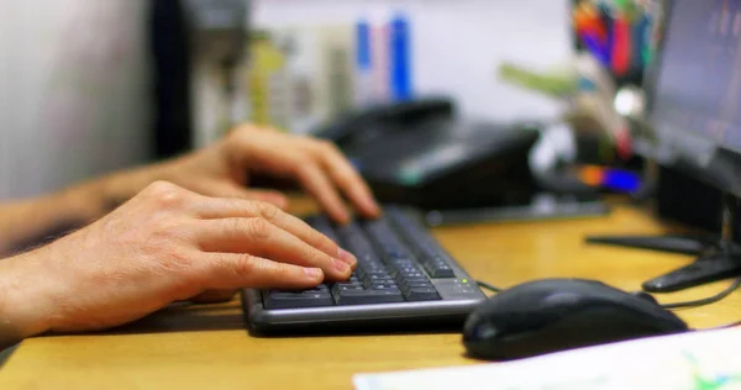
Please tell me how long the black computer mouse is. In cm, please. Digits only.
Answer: 11.6
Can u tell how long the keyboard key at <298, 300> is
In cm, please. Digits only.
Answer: 4.0
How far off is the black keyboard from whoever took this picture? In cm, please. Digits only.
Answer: 85.5
